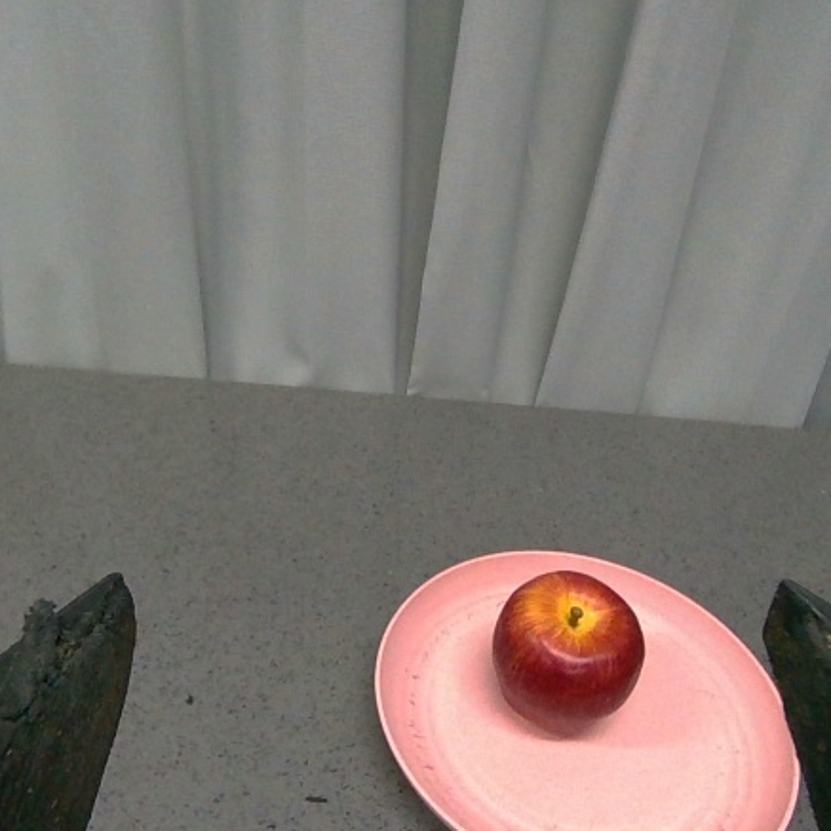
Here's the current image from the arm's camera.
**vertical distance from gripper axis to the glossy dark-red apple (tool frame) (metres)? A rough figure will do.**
Down by 0.20 metres.

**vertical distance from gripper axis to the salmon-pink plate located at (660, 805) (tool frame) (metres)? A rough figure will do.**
Down by 0.27 metres.

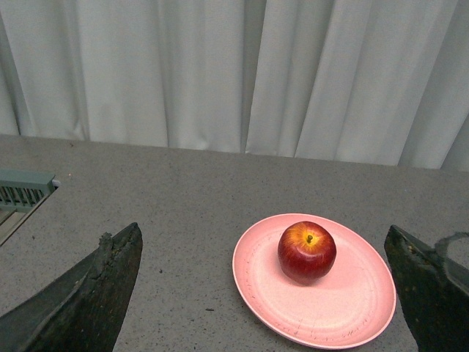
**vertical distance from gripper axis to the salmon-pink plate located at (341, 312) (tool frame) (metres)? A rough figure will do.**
Down by 0.27 metres.

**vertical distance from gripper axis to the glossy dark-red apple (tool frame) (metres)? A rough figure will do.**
Down by 0.20 metres.

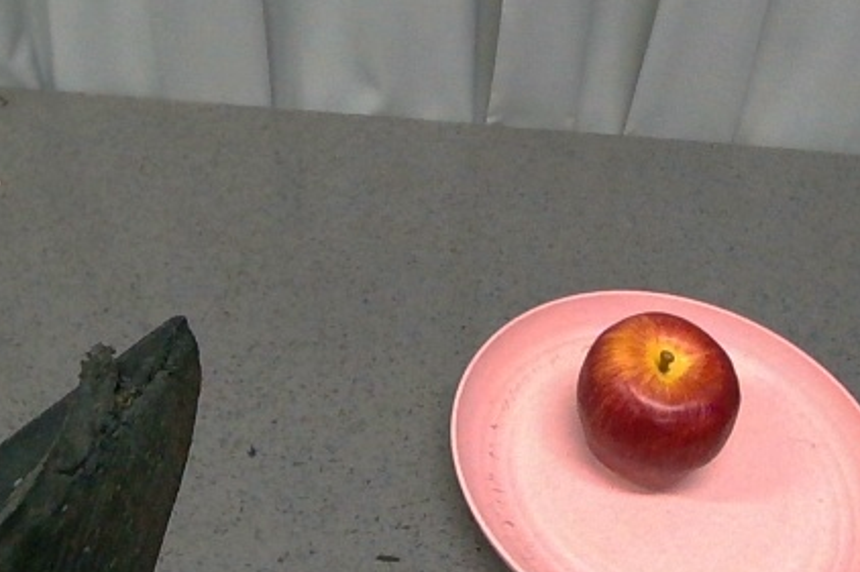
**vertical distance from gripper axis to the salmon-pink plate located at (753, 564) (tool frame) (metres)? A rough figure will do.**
Down by 0.27 metres.

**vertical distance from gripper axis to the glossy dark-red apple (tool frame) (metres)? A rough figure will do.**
Down by 0.20 metres.

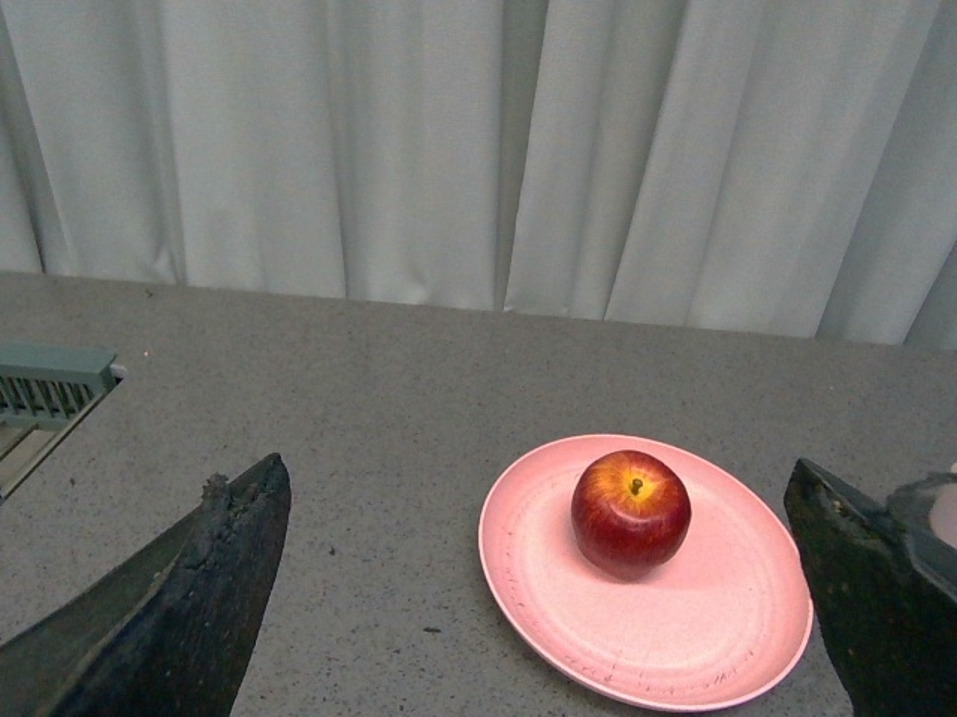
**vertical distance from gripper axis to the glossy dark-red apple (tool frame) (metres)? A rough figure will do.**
Down by 0.20 metres.

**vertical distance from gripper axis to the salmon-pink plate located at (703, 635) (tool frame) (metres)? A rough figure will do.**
Down by 0.27 metres.

